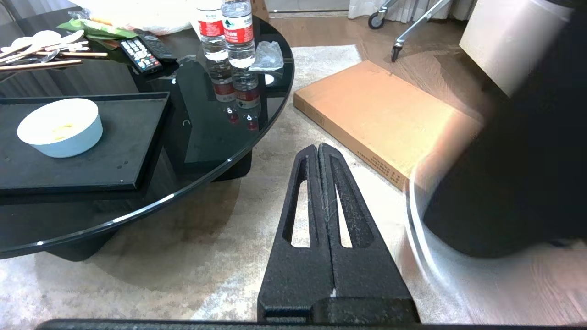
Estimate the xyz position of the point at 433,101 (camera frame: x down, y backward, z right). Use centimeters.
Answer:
(-27.0, -120.4, 58.2)

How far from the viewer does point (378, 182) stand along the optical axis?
1018mm

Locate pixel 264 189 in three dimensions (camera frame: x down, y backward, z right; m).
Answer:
(0.079, -0.994, -0.095)

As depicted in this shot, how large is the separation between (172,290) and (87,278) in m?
0.24

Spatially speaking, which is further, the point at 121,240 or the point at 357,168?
the point at 357,168

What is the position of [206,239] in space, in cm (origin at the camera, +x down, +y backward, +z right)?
(21.7, -87.0, -25.4)

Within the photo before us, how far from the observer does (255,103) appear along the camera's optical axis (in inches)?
24.61

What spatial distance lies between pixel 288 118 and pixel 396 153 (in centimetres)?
46.7

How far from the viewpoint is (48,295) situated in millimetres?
762

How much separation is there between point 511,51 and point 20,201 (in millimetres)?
1560

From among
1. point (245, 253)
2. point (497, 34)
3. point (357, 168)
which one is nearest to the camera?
point (245, 253)

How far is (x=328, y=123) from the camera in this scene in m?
1.15

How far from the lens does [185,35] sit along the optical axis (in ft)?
2.72

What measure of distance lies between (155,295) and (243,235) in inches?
10.71

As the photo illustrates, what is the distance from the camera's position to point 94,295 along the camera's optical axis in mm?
761

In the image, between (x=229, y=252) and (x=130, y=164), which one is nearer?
(x=130, y=164)

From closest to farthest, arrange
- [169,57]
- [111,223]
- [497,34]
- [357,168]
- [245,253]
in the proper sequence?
[111,223]
[169,57]
[245,253]
[357,168]
[497,34]

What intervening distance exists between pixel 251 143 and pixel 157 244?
524 mm

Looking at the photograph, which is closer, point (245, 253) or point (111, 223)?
point (111, 223)

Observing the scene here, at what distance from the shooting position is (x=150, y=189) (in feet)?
1.56

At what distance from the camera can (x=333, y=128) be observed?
44.96 inches

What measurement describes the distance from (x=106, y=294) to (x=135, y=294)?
76mm

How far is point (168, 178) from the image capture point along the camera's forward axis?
0.49 m
